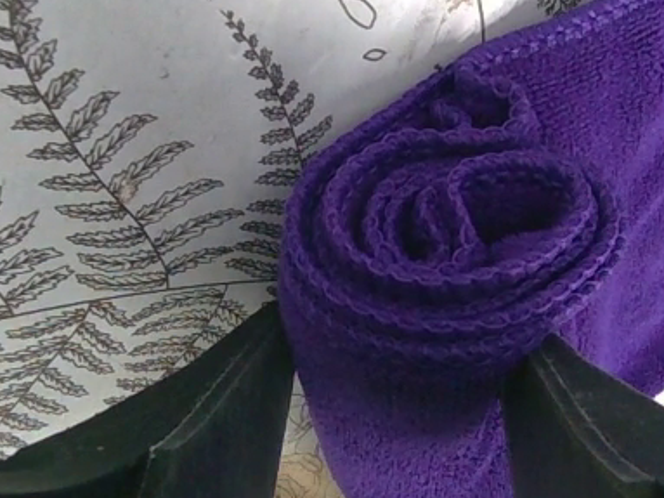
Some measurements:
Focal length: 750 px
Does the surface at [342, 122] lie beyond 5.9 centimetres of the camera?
yes
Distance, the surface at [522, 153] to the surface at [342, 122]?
approx. 3.2 centimetres
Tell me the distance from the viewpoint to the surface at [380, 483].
approx. 14.8 centimetres
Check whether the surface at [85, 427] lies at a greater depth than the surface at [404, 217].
no
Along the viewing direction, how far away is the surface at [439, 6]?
approx. 12.6 centimetres
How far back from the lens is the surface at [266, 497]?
approx. 12.5 centimetres
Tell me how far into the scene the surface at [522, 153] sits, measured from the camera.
approx. 12.4 centimetres
